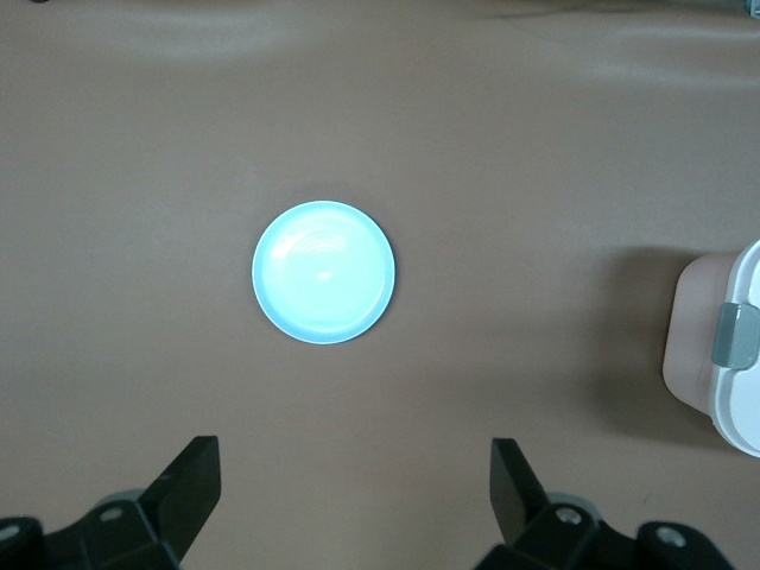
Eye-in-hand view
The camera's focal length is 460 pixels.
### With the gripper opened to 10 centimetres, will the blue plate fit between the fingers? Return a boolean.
false

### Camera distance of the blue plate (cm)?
61.3 centimetres

